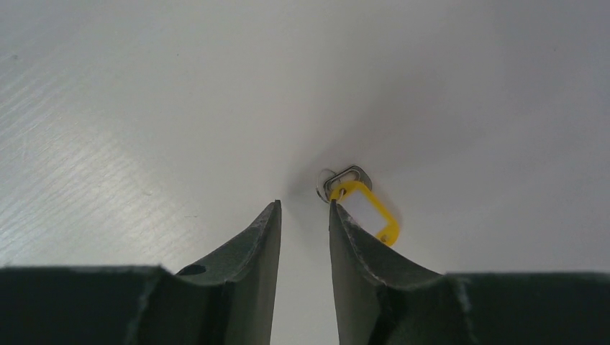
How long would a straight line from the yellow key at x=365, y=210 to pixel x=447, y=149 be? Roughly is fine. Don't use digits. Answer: Six centimetres.
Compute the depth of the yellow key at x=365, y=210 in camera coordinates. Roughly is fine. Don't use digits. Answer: Seventeen centimetres.
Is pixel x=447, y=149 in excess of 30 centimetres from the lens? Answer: No.
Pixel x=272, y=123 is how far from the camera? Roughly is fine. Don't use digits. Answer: Fifteen centimetres.
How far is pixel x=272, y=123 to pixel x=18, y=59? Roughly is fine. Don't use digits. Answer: Eleven centimetres.
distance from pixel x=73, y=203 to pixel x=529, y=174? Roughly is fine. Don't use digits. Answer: Twenty-five centimetres.
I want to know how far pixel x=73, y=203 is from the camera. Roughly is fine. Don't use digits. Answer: Fifteen centimetres.
